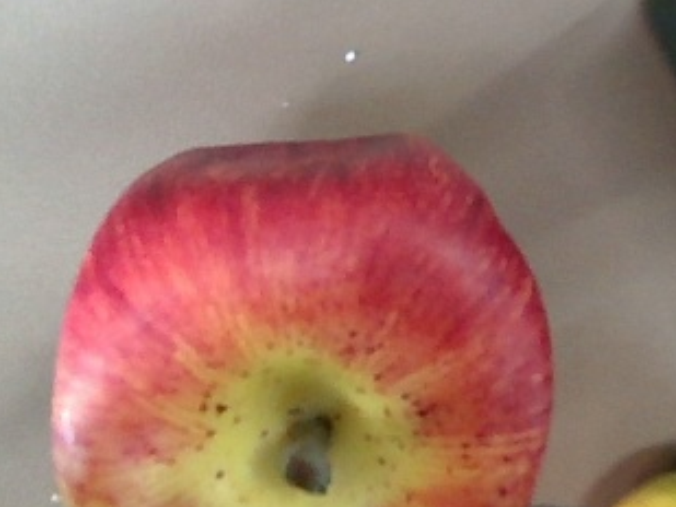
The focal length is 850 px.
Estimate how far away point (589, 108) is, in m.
0.223
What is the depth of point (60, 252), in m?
0.215
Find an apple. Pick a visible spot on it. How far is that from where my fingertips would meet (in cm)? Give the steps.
Where the fingertips would meet: pixel (327, 467), depth ≈ 16.4 cm
Apple: pixel (302, 379), depth ≈ 9.9 cm
Ahead = object depth − fingertip depth = 9.9 − 16.4 = -6.5 cm
Right of the fingertips ≈ 0.1 cm
Down from the fingertips ≈ -3.5 cm
Total distance = √(ahead² + right² + down²) = √((-6.5)² + 0.1² + (-3.5)²) = 7.4 cm
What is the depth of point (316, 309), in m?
0.096
